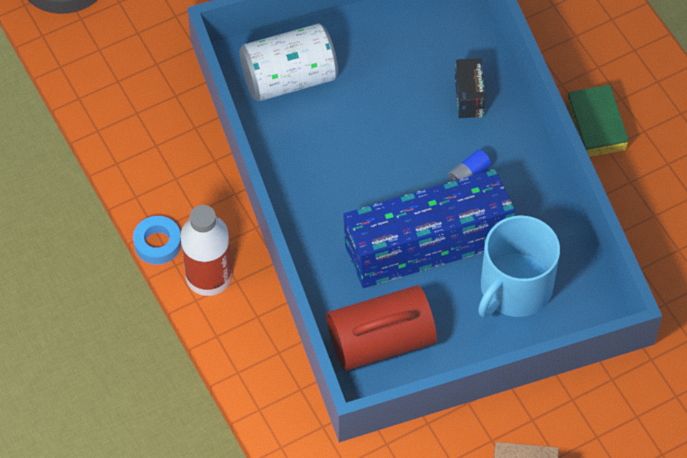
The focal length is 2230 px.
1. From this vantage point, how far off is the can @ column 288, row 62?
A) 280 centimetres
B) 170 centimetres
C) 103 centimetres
A
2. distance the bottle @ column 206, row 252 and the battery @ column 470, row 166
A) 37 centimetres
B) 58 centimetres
A
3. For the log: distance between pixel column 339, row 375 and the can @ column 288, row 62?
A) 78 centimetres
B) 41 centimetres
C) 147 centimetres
B
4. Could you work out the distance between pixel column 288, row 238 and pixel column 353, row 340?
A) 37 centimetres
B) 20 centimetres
B
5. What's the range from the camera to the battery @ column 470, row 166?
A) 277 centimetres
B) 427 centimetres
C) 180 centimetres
A
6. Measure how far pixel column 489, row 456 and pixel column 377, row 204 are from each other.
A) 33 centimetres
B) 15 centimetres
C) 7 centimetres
A
